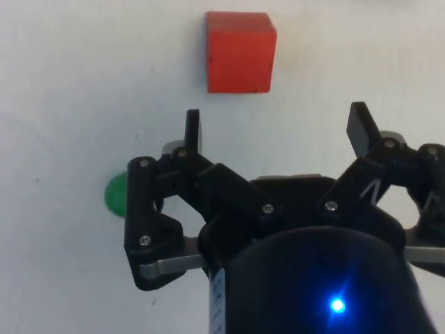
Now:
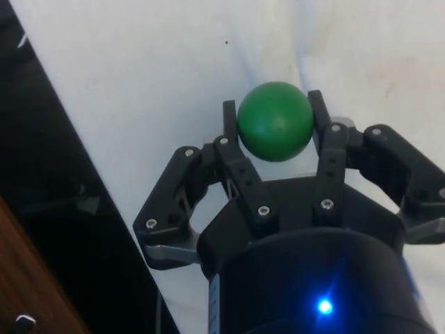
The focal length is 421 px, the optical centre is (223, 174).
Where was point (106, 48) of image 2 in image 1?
out of view
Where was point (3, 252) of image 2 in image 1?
out of view
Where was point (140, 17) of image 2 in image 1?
out of view
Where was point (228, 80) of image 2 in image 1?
[40, 206]
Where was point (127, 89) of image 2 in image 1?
out of view
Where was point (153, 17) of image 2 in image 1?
out of view
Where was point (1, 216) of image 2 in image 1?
out of view
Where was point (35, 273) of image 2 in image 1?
out of view
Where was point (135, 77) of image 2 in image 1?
out of view
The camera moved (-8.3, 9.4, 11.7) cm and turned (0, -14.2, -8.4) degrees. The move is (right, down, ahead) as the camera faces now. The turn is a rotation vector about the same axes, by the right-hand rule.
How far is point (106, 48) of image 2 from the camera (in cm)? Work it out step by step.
Match in image 1: out of view, so can't triangulate
Estimated depth ~ 36.8 cm
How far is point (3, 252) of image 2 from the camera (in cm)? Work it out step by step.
Match in image 1: out of view, so can't triangulate
Estimated depth ~ 60.4 cm
